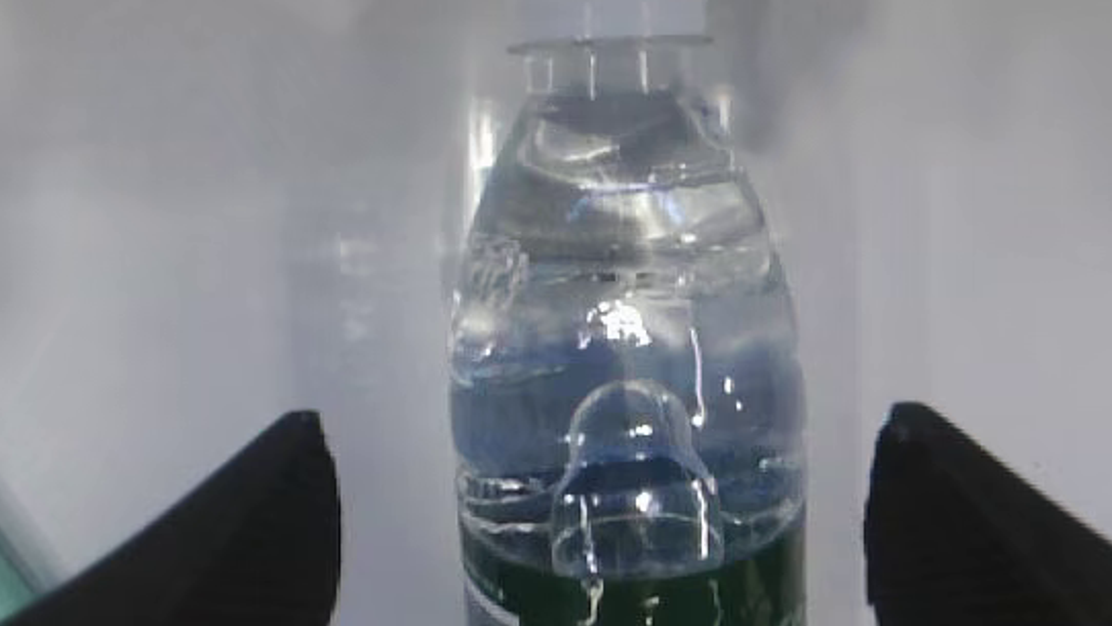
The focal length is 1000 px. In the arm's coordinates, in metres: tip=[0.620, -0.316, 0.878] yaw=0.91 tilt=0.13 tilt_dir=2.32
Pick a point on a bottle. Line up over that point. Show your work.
Bottle: pixel (624, 304)
Where the gripper would land: (588, 325)
Gap right in the picture ≈ 0.005 m
Gap up in the picture ≈ 0.003 m
Picture right, in the arm's axes = (cos(yaw), sin(yaw)) = (cos(0.91), sin(0.91)) = (0.614, 0.790)
Picture up, in the arm's axes = (-sin(yaw), cos(yaw)) = (-0.790, 0.614)
Move = gap right · picture right + gap up · picture up = 0.005 · (0.614, 0.790) + 0.003 · (-0.790, 0.614) = (0.001, 0.006) m
Goal = tip + move = (0.620, -0.316) + (0.001, 0.006) = (0.621, -0.310) m
Length of the move = √(0.001² + 0.006²) = 0.006 m
Lined up to begin with (within 0.02 m)? 0.006 < 0.02, so yes
